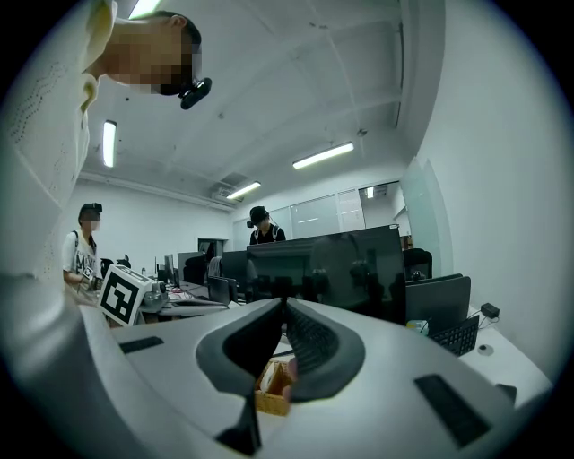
### Which is the more faraway one, the surface at (391, 168) or the surface at (405, 267)? Tell me briefly.
I'd go with the surface at (391, 168).

### Which is the more faraway one, the surface at (175, 195) or the surface at (375, 132)? Tell me briefly.
I'd go with the surface at (175, 195).

### Which is the more faraway one, the surface at (352, 281) or the surface at (241, 176)? Tell me briefly.
I'd go with the surface at (241, 176).

